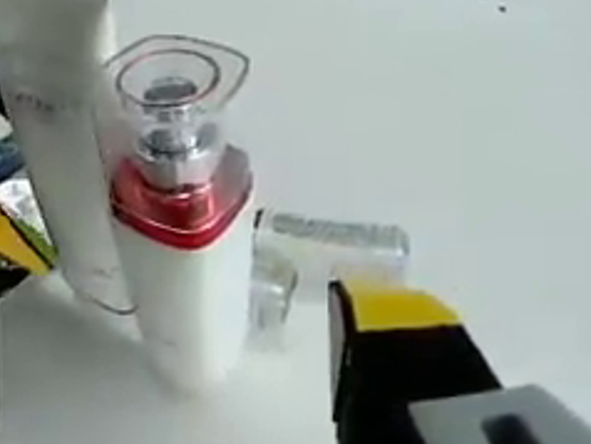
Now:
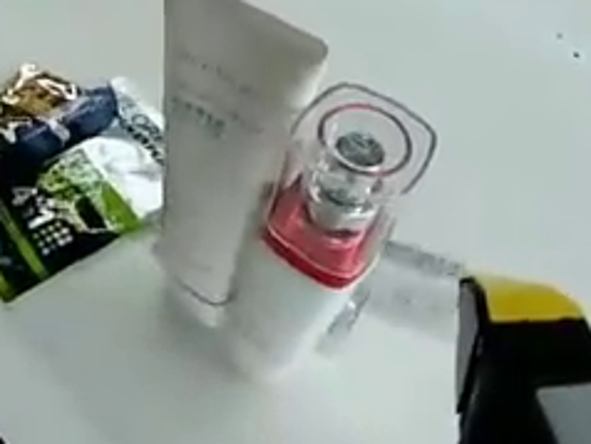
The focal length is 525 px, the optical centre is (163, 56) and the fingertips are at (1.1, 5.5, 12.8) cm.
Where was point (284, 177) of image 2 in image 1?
[116, 145]
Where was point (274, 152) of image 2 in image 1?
[99, 120]
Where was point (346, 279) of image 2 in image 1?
[199, 235]
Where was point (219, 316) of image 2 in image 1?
[136, 325]
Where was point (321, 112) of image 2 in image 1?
[123, 63]
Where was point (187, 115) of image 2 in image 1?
[21, 107]
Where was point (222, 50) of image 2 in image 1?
[23, 28]
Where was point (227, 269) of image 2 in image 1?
[117, 268]
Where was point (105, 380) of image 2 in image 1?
[35, 409]
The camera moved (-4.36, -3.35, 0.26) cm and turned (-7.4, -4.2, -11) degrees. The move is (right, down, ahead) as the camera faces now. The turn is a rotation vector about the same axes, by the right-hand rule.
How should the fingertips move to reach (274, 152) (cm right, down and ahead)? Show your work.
Same point in image 1: (99, 120)
Lens distortion: small
Without the rotation = (99, 120) rotated by (7.4, 4.2, 11) degrees = (133, 43)
Shift in x = 133 − 274 = -141 px
Pixels from centre = 133 − 163 = -30 px
Depth = (focal length × move right − pixels from centre × move ahead) / shift = (525 × (-4.36) − (-30) × 0.26) / (-141) = (-2289 − (-7.8)) / (-141) = -2281.2 / (-141) = 16.2 cm
Right of the camera = (x − centre x) × depth / focal length = (274 − 163) × 16.2 / 525 = 3.4 cm
Down from the camera = (y − centre y) × depth / focal length = (152 − 56) × 16.2 / 525 = 3.0 cm
Offset = (right, down, depth) − fingertips = (3.4, 3.0, 16.2) − (1.1, 5.5, 12.8) = (2.3, -2.5, 3.4) cm
If I closed now, would that point be between the fingertips? no
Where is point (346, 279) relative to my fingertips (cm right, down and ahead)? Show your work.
Same point in image 1: (199, 235)
Lens distortion: too large to triangulate
Depth by eye ≈ 14.4 cm
Right of the camera ≈ 5.6 cm
Down from the camera ≈ 6.8 cm
Offset = (right, down, depth) − fingertips = (5.6, 6.8, 14.4) − (1.1, 5.5, 12.8) = (4.5, 1.3, 1.6) cm
If I closed now, would that point be between the fingertips? no
